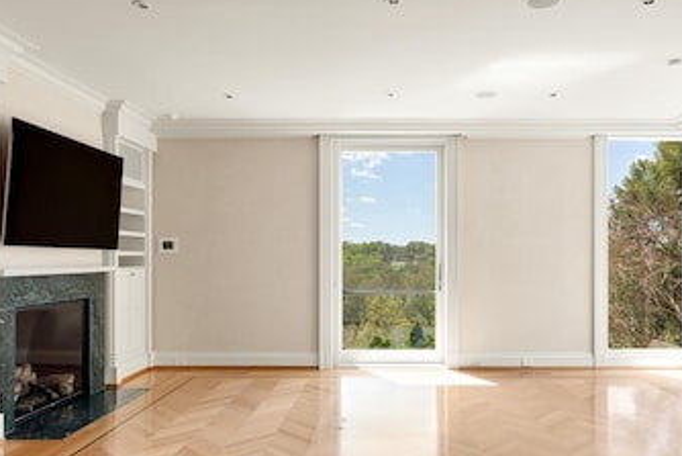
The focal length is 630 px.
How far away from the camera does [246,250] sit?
23.2 feet

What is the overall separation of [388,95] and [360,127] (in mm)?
1176

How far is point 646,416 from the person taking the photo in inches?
185

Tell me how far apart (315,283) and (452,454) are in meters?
3.39

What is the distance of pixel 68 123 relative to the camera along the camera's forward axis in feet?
18.4

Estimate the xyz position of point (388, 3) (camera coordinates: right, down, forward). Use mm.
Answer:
(288, -1295, 3712)

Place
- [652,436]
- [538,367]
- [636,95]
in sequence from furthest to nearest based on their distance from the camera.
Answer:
[538,367] → [636,95] → [652,436]

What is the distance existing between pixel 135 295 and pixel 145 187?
46.9 inches

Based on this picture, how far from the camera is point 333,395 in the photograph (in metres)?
5.60

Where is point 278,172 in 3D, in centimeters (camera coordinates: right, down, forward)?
(-67, -60, 710)

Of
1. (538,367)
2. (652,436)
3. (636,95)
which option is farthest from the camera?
(538,367)

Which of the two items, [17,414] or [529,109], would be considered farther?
[529,109]

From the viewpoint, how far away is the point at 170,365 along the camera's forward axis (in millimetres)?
7057

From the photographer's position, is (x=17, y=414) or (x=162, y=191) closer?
(x=17, y=414)

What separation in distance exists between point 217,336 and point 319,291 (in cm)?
124

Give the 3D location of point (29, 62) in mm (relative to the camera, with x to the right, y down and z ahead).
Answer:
(-2270, -1203, 4891)

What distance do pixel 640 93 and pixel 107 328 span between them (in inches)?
211

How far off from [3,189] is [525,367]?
520 cm

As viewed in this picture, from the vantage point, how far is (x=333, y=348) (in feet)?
22.7

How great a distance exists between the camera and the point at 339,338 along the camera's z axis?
6.96 meters

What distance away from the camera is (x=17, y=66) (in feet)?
15.8

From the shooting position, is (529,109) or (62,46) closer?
(62,46)

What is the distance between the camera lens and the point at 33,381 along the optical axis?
207 inches
